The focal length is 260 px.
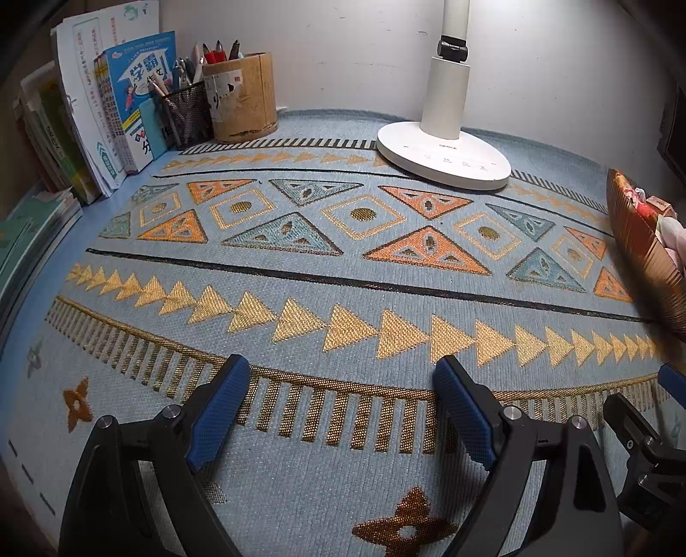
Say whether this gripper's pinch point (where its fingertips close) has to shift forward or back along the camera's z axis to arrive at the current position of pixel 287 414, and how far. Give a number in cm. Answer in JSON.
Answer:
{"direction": "back", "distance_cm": 2.4}

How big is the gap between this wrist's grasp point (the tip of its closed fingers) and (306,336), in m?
0.02

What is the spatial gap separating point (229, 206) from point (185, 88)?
25.0 centimetres

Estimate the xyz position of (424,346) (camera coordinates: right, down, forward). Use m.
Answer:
(0.043, 0.030, 0.127)

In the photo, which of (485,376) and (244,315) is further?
(244,315)

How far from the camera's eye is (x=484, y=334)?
0.424 feet

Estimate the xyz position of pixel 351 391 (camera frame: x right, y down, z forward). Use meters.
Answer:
(0.005, 0.048, 0.113)

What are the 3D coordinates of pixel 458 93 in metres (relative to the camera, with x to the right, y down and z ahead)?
(0.133, -0.217, 0.214)

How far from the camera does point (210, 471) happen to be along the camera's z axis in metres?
0.09

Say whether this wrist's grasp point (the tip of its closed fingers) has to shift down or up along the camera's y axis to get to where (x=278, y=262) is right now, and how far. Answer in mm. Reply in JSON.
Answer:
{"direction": "up", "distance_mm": 49}

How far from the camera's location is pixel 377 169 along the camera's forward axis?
0.24 metres

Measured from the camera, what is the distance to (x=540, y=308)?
0.453 feet

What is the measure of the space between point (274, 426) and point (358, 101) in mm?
392

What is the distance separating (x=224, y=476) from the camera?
0.282 ft

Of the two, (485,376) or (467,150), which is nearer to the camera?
(485,376)

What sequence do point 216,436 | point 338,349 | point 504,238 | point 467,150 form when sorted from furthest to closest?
1. point 467,150
2. point 504,238
3. point 338,349
4. point 216,436

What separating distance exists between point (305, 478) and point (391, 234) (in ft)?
0.51

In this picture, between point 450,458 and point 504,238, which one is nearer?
point 450,458

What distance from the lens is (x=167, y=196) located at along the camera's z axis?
0.22 meters

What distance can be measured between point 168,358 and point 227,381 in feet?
0.19

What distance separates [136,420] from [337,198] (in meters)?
0.21

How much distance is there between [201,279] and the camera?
154mm

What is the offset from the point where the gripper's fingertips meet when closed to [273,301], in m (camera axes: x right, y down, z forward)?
(-0.037, -0.026, 0.014)

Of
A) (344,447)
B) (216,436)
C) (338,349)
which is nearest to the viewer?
(216,436)

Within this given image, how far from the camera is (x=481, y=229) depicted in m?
0.18

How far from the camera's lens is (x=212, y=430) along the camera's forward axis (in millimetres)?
73

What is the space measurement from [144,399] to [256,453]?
0.07 m
